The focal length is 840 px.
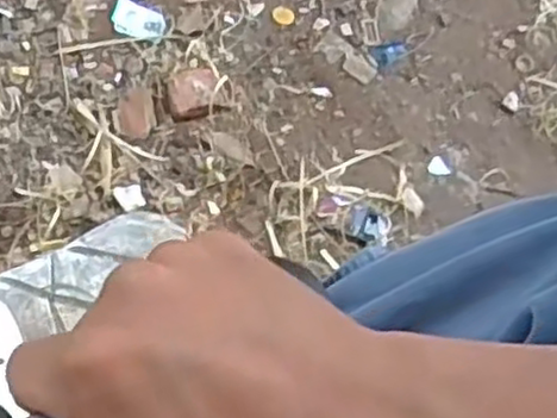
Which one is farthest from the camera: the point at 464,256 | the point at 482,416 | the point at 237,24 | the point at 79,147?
the point at 237,24

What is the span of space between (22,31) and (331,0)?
0.521m

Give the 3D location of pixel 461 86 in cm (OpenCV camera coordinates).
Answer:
(29.2, -20.0, 140.8)

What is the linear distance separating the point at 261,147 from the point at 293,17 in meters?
0.254

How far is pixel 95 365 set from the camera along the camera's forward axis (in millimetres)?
202

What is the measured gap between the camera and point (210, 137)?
4.230 feet

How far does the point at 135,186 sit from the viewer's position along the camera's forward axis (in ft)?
4.021

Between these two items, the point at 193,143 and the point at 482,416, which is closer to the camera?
the point at 482,416

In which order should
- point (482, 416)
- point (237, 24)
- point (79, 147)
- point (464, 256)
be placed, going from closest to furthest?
point (482, 416)
point (464, 256)
point (79, 147)
point (237, 24)

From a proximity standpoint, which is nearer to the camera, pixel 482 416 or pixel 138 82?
pixel 482 416

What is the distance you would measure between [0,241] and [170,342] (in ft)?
3.403

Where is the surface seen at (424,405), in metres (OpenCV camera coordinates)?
(0.037, 0.050, 0.227)

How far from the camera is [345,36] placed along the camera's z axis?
4.618 feet

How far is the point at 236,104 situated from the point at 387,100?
243 mm

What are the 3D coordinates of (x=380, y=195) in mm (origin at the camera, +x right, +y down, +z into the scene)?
(148, -21, 1280)

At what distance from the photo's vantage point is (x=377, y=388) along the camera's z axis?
227mm

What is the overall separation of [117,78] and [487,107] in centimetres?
59.1

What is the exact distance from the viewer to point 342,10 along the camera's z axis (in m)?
1.421

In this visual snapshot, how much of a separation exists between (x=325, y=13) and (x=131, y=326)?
126.7 centimetres

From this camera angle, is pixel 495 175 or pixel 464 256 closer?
pixel 464 256

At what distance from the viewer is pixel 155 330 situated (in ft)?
0.680

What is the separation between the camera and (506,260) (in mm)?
399

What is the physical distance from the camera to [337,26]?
4.620 ft
